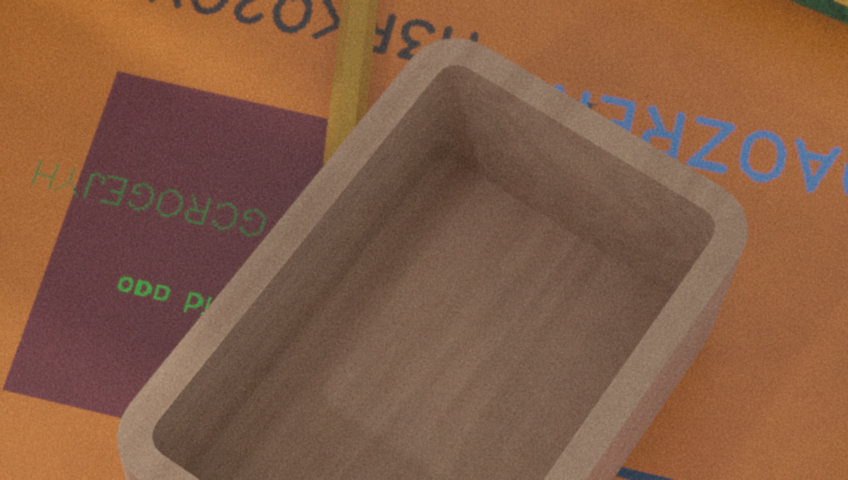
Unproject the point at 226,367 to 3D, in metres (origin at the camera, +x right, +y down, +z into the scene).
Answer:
(-0.040, 0.026, 0.420)

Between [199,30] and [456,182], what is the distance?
2.93 inches

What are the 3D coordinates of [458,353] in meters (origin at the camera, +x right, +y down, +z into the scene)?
(0.008, 0.025, 0.455)

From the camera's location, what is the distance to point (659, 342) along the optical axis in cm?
41.1

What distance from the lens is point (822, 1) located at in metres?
0.50

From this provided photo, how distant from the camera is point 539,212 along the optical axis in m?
0.47

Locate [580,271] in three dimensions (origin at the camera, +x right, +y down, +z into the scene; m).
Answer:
(0.035, 0.007, 0.465)

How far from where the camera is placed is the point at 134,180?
474 millimetres

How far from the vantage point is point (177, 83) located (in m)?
0.49

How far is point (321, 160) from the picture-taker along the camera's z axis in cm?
47.9

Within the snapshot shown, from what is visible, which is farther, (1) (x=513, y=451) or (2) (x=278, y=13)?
(2) (x=278, y=13)

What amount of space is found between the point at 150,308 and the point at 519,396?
8.5 centimetres

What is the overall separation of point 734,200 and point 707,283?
0.80 inches

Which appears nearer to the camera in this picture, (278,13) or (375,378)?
(375,378)

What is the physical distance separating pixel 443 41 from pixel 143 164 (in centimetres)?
8.2

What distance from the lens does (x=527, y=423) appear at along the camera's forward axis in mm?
448

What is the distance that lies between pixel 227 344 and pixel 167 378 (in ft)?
0.05

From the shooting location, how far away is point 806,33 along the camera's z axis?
0.50m

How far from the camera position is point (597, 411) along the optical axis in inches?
15.91

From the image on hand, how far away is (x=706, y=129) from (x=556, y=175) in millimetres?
52

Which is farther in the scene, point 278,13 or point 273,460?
point 278,13
